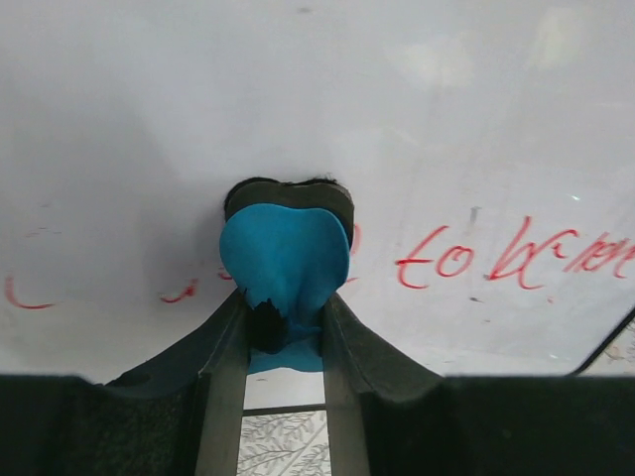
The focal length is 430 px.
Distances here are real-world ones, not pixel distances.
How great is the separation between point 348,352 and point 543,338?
0.159m

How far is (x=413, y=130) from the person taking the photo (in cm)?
11.9

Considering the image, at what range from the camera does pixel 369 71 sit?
0.106m

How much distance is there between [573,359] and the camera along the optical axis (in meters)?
0.227

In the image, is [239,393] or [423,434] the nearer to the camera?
[423,434]

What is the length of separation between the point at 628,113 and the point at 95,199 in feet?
0.509

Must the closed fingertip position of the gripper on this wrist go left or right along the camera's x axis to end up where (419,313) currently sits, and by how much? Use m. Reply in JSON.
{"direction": "right", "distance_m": 0.052}

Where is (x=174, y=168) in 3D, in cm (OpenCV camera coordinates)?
(-3.8, -1.8, 11.0)

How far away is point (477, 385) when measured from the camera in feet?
0.112

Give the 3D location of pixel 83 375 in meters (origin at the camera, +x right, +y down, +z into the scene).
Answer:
(-0.091, 0.054, 0.160)

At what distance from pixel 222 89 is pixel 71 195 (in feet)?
0.163

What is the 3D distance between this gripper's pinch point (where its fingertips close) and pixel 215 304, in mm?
25

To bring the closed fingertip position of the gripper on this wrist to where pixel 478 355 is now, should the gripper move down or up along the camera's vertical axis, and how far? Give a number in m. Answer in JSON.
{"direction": "down", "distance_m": 0.035}

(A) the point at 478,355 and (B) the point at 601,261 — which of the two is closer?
(B) the point at 601,261

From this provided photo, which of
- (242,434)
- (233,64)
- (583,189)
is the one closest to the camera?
(233,64)

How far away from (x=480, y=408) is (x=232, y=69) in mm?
89

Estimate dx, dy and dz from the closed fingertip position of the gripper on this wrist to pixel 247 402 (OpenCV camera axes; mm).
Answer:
(-24, 60, 59)

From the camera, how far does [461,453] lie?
0.035 meters

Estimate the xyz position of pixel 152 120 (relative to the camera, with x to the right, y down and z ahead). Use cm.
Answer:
(-4.0, -2.8, 10.1)

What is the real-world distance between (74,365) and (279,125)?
122mm

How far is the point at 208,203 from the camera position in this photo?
121 mm

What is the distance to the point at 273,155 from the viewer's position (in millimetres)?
114

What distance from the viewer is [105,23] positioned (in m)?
0.085

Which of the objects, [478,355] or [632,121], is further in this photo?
[478,355]

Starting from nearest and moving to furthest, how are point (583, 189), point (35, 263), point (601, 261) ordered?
point (35, 263) < point (583, 189) < point (601, 261)

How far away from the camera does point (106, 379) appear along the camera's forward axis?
0.165 meters
